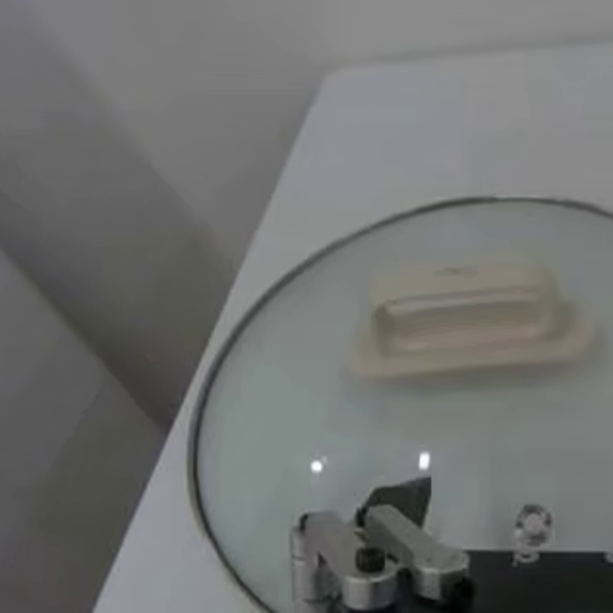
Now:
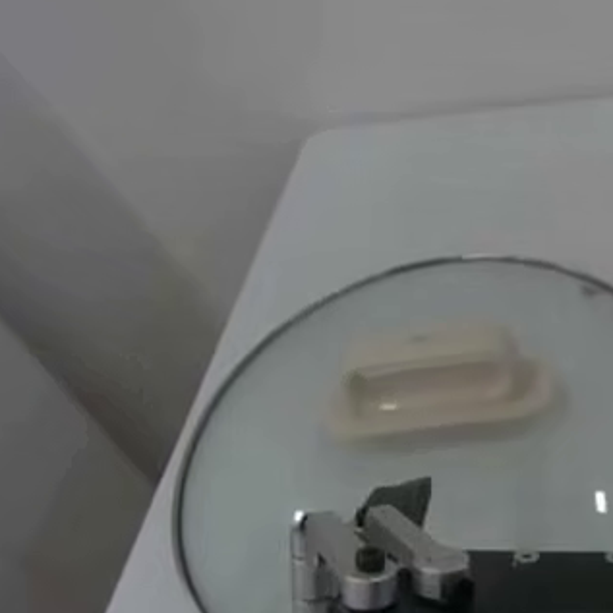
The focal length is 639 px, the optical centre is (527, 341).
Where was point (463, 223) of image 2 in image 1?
[492, 163]
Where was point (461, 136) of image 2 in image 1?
[489, 74]
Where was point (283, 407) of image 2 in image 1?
[302, 346]
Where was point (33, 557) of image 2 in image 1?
[46, 503]
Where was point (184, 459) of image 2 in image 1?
[198, 398]
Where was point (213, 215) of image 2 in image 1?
[228, 158]
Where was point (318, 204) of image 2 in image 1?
[338, 141]
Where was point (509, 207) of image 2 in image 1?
[541, 148]
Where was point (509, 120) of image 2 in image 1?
[540, 59]
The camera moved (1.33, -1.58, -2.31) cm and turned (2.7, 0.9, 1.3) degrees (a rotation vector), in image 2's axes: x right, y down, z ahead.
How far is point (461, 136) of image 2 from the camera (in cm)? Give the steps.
In image 1: (489, 74)
Lens distortion: small
Corrected for the turn = (489, 74) rotated by (-2.7, -0.9, -1.3) degrees = (474, 109)
Parallax in y = 109 - 136 = -27 px
Pixels from centre = 109 - 341 = -232 px
Depth = (focal length × move down - pixels from centre × move ahead) / parallax = (639 × (-1.58) - (-232) × (-2.31)) / (-27) = (-1009.62 - 535.92) / (-27) = -1545.54 / (-27) = 57.2 cm
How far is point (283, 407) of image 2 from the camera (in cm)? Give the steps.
In image 1: (302, 346)
Lens distortion: small
Corrected for the turn = (302, 346) rotated by (-2.7, -0.9, -1.3) degrees = (291, 382)
Parallax in y = 382 - 407 = -25 px
Pixels from centre = 382 - 341 = 41 px
Depth = (focal length × move down - pixels from centre × move ahead) / parallax = (639 × (-1.58) - 41 × (-2.31)) / (-25) = (-1009.62 - (-94.71)) / (-25) = -914.91 / (-25) = 36.6 cm
